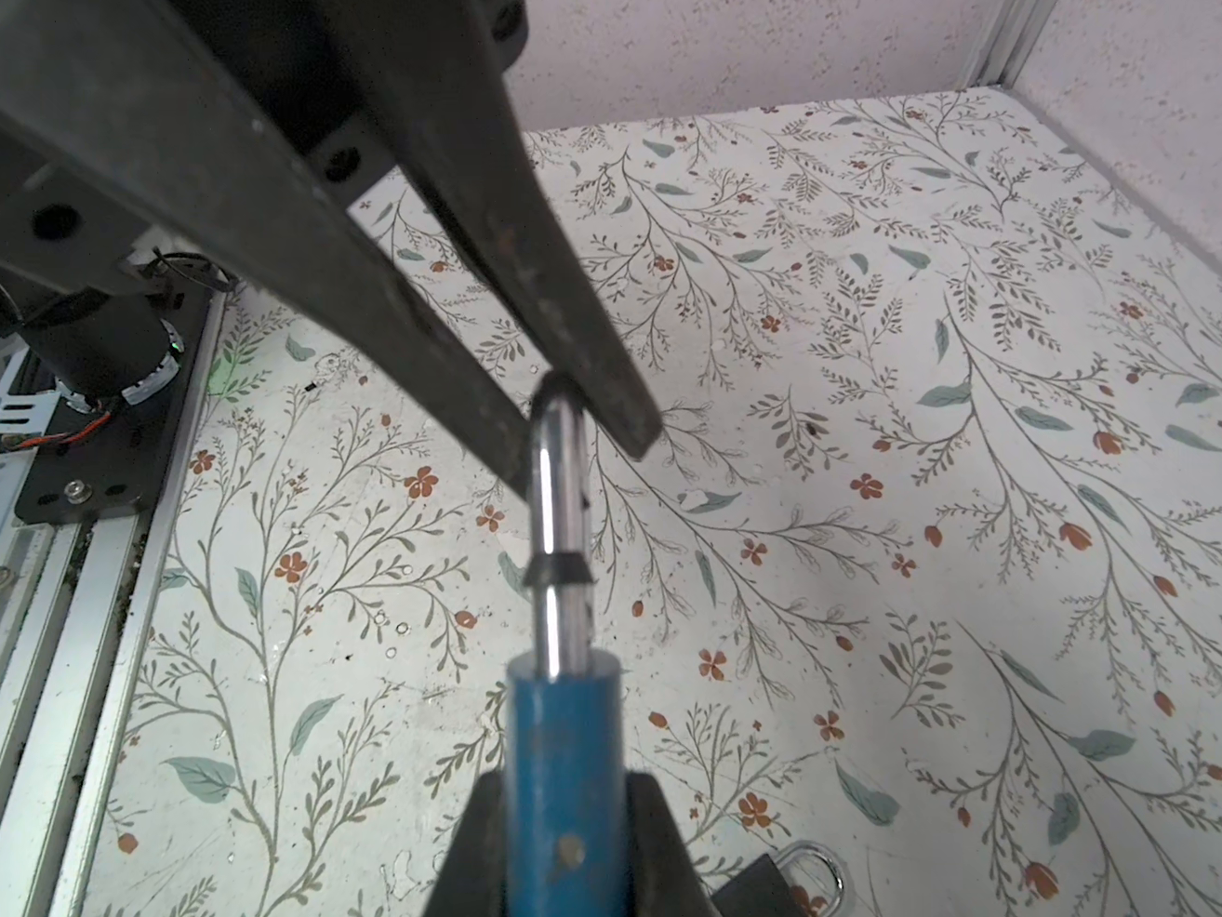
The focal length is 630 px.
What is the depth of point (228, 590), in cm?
31.6
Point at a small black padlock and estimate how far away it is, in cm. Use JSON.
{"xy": [769, 916], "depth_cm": 23.0}
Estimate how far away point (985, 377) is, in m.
0.39
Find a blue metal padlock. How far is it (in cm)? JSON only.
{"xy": [560, 713], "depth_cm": 6.8}
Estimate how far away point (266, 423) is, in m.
0.38
